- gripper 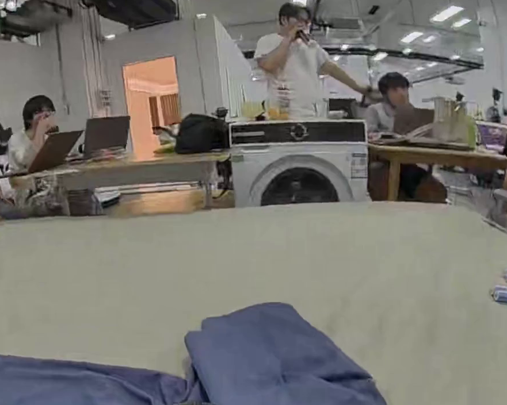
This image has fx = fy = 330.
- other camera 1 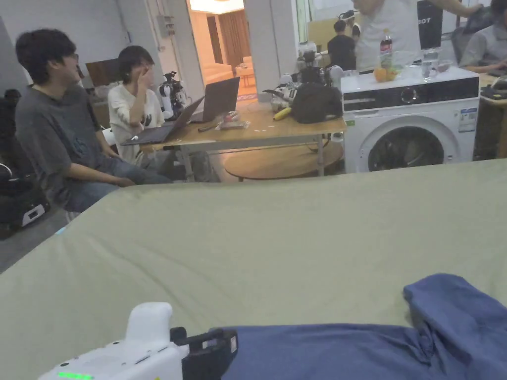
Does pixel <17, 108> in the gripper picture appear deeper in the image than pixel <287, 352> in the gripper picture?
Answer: Yes
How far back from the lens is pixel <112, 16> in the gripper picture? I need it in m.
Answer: Around 4.92 m
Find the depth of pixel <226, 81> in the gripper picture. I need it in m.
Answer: Around 6.44 m
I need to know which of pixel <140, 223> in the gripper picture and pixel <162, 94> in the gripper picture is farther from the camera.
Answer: Pixel <162, 94> in the gripper picture
